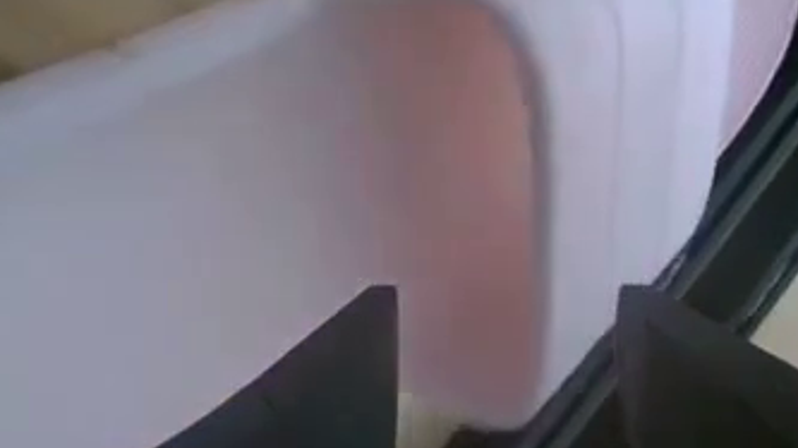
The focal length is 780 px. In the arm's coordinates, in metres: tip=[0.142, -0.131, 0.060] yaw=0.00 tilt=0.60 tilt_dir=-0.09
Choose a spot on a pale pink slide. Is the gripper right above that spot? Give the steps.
Pale pink slide: at (286, 197)
Going straight down, the gripper lands at: (297, 151)
Error right in the image ≈ -0.003 m
Error up in the image ≈ -0.010 m
Image right, in the arm's axes = (cos(yaw), sin(yaw)) = (cos(0.00), sin(0.00)) = (1.000, 0.000)
Image up, in the arm's axes = (-sin(yaw), cos(yaw)) = (0.000, 1.000)
Move = error right * image right + error up * image up = -0.003 * (1.000, 0.000) + (-0.010) * (0.000, 1.000) = (-0.003, -0.010) m
Goal = tip + move = (0.142, -0.131) + (-0.003, -0.010) = (0.139, -0.141) m
Distance to move = sqrt((-0.003)^2 + (-0.010)^2) = 0.010 m
Lined up (within 0.02 m)? 0.010 < 0.02, so yes
